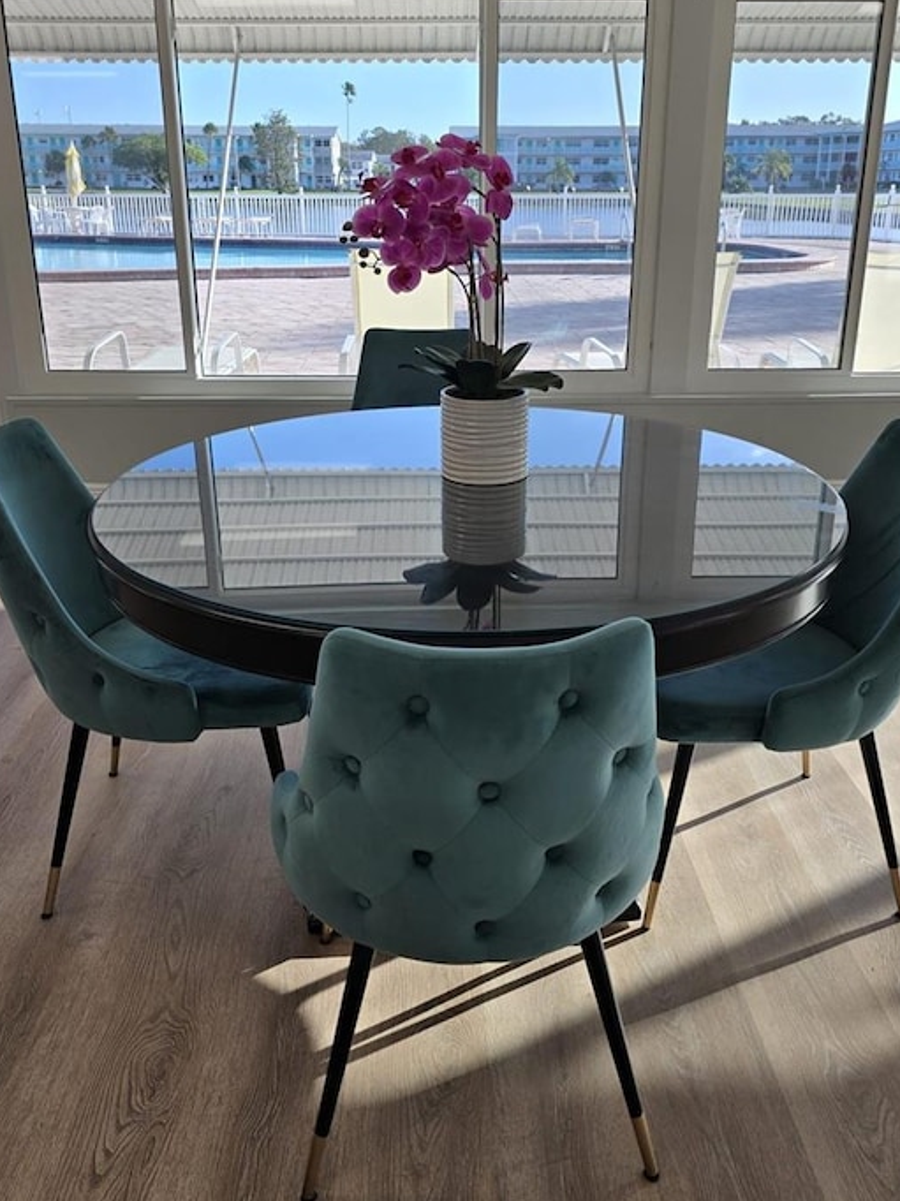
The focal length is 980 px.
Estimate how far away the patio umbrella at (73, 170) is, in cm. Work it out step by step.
Edges: (69, 142), (78, 206)
Real size ≈ 25.9 cm
Apparent size = √((78 − 69)² + (206 − 142)²) = 65 px
Distance = focal length × real size ÷ apparent size = 980 × 25.9 ÷ 65 = 390.5 cm
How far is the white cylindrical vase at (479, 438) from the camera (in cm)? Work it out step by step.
Edges: (484, 399), (484, 485)
Real size ≈ 17.2 cm
Apparent size = 485 − 399 = 86 px
Distance = focal length × real size ÷ apparent size = 980 × 17.2 ÷ 86 = 196.0 cm
